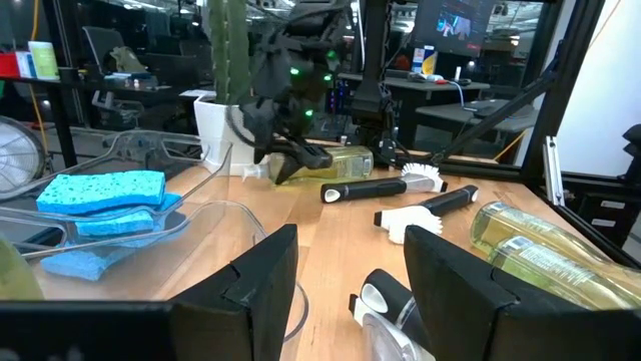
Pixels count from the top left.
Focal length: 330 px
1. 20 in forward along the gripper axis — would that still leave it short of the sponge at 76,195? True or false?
false
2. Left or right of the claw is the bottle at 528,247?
That's right.
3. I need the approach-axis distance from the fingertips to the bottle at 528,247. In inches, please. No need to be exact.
Around 8 in to go.
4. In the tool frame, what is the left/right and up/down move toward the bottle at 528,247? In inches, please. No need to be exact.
In the gripper's frame, pointing the fingers straight at the bottle at 528,247 calls for a shift of 8 in to the right and 5 in down.
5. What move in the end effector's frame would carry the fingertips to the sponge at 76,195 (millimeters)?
It's 253 mm to the left, 63 mm down and 195 mm forward in the gripper's frame.
